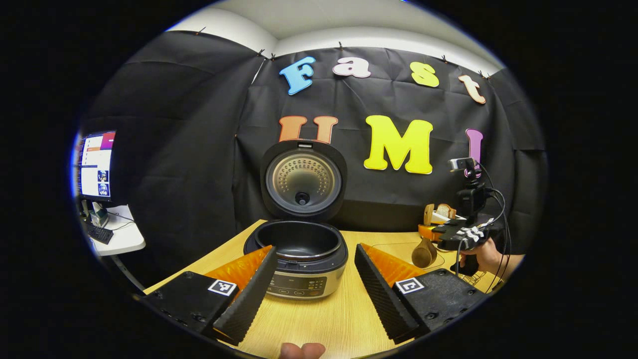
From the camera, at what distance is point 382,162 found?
0.641 meters

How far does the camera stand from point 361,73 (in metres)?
0.641

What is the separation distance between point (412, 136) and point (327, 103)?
17.72 inches

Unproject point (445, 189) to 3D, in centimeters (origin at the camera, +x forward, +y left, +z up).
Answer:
(55.4, -58.4, -4.4)

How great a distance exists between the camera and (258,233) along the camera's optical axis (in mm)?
292

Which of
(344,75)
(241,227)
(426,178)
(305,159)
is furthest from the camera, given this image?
(241,227)

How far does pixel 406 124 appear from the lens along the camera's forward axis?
590 millimetres

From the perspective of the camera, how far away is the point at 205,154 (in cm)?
63.9

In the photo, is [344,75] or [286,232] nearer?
[286,232]

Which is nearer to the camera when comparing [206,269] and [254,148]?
[206,269]

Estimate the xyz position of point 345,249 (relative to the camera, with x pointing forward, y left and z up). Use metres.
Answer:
(0.286, -0.053, -0.154)

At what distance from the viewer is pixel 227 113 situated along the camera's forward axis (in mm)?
708

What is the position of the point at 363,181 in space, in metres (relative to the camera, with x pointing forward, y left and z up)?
(0.666, -0.192, -0.003)

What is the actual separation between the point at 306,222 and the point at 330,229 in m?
0.070

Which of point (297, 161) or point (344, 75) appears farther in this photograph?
point (344, 75)

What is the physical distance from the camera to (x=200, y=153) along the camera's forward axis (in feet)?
2.020

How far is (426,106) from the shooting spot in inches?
21.58

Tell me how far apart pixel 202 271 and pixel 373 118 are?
88.6 centimetres

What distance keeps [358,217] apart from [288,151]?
49.7 centimetres

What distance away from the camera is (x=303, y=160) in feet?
1.172

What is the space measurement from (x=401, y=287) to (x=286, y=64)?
1.237 m

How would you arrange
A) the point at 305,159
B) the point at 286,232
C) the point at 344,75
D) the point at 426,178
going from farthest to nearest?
the point at 344,75
the point at 426,178
the point at 286,232
the point at 305,159

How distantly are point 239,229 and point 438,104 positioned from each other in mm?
1327
